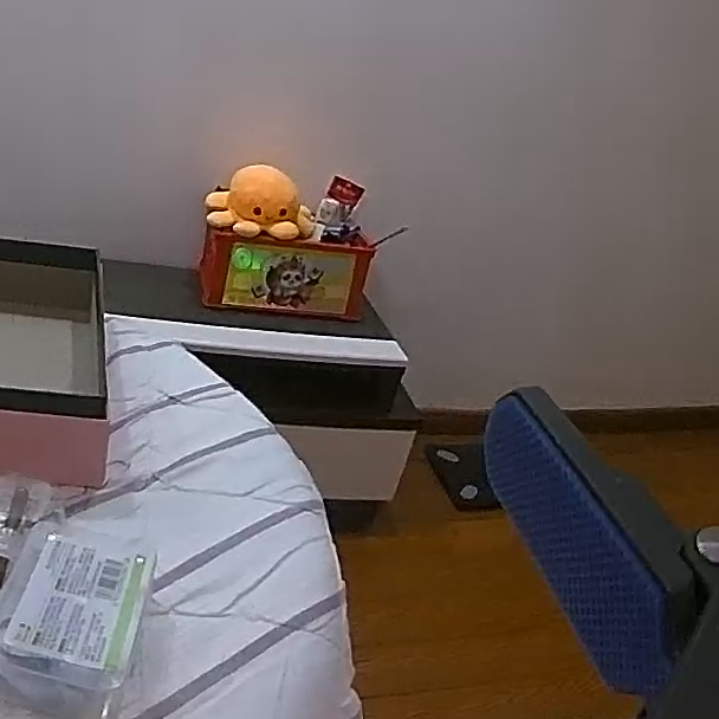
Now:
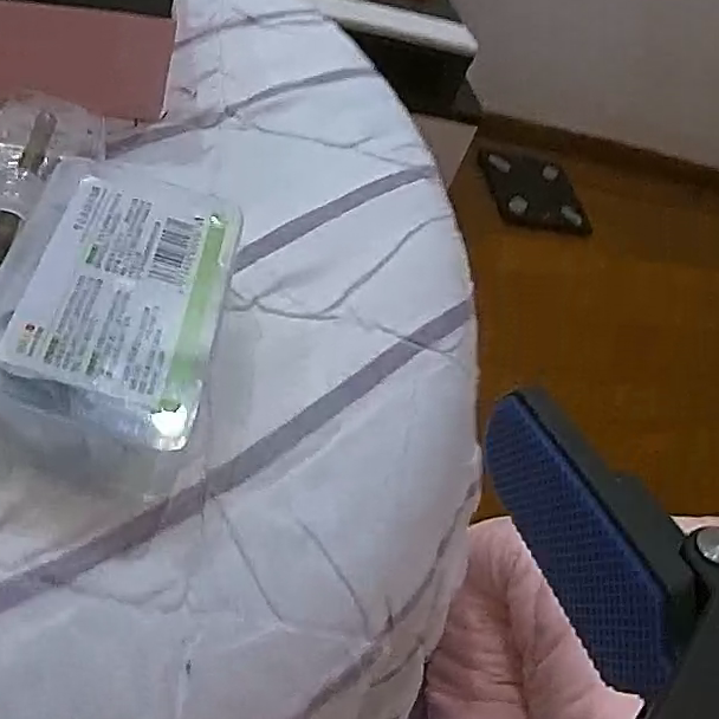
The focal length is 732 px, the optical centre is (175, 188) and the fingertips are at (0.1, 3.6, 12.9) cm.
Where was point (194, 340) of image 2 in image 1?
[123, 635]
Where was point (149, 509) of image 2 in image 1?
out of view
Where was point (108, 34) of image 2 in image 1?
[59, 431]
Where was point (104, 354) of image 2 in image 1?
[69, 640]
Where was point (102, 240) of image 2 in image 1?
[64, 574]
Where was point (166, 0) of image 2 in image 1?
[100, 405]
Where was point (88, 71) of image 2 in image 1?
[47, 456]
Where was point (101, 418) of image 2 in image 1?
[68, 676]
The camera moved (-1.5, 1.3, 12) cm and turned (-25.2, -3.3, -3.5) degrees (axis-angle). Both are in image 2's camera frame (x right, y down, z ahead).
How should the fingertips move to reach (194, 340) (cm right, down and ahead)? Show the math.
Match in image 1: (123, 635)
Lens distortion: too large to triangulate
Estimated depth ≈ 17.4 cm
Right of the camera = (x − centre x) × depth / focal length = (194 − 175) × 17.4 / 732 = 0.5 cm
Down from the camera = (y − centre y) × depth / focal length = (340 − 188) × 17.4 / 732 = 3.6 cm
Offset = (right, down, depth) − fingertips = (0.5, 3.6, 17.4) − (0.1, 3.6, 12.9) = (0.4, 0.0, 4.5) cm
Between the fingers? no
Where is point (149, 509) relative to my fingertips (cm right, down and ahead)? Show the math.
Match in image 1: out of view, so can't triangulate
Estimated depth ≈ 16.6 cm
Right of the camera ≈ -0.6 cm
Down from the camera ≈ 7.8 cm
Offset = (right, down, depth) − fingertips = (-0.6, 7.8, 16.6) − (0.1, 3.6, 12.9) = (-0.7, 4.2, 3.7) cm
Between the fingers? no
